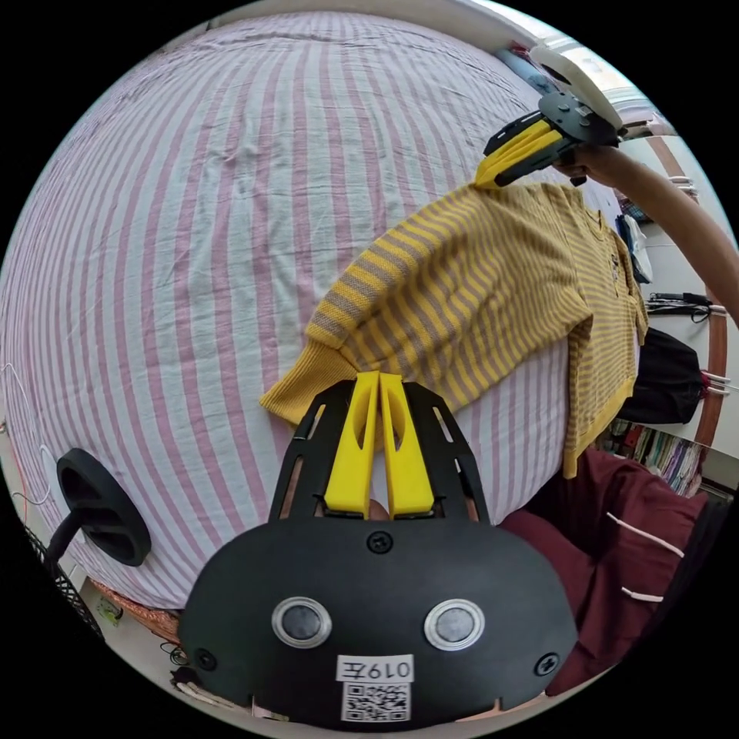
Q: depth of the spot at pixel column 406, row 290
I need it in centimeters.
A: 15.6 centimeters
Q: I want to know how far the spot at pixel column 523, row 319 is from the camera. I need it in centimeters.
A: 21.3 centimeters
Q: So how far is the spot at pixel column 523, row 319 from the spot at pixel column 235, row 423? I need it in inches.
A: 12.1 inches
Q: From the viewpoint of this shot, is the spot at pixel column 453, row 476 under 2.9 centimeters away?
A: nope
